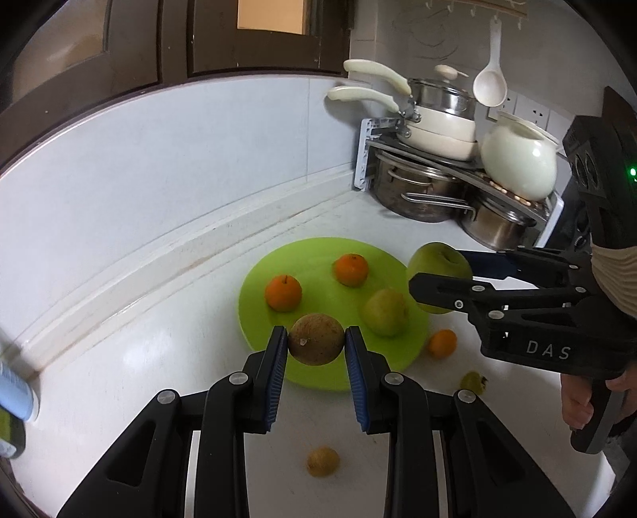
Of the small brown fruit located at (322, 461) and the green plate located at (318, 255), the more distant from the viewpoint is the green plate.
The 3D distance between the green apple located at (385, 312) and pixel (256, 310) comes to 13.5 cm.
Measured in 3D, the distance from the green plate located at (318, 255) to the small green fruit located at (473, 382) is 25.2 cm.
From the viewpoint of this photo, pixel (511, 223) is 34.4 cm away.
Given the brown round fruit located at (316, 339) and pixel (256, 310), the farther one from the lens is pixel (256, 310).
From the look of it, the green apple located at (385, 312) is 22.9 cm from the camera.
